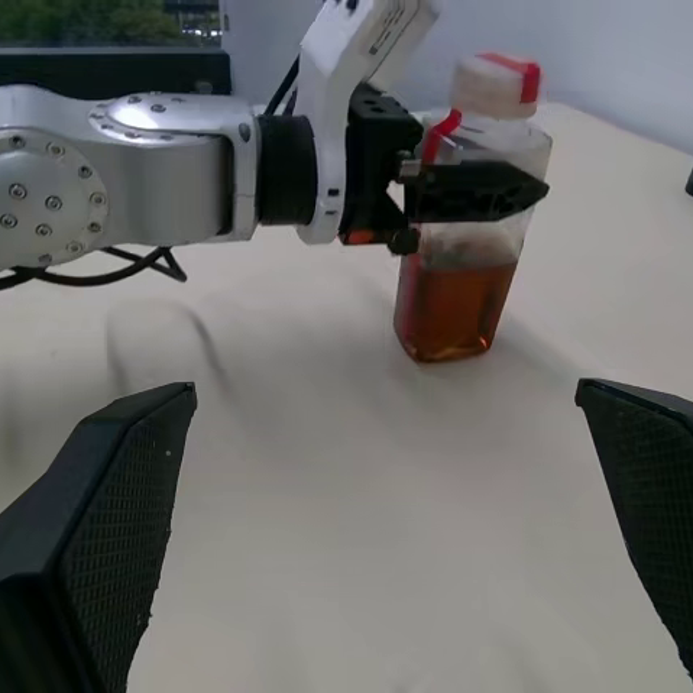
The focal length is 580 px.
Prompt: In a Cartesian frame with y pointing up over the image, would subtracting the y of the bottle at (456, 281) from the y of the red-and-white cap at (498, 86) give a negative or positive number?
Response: positive

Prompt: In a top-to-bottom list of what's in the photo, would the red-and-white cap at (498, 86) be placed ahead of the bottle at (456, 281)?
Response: yes

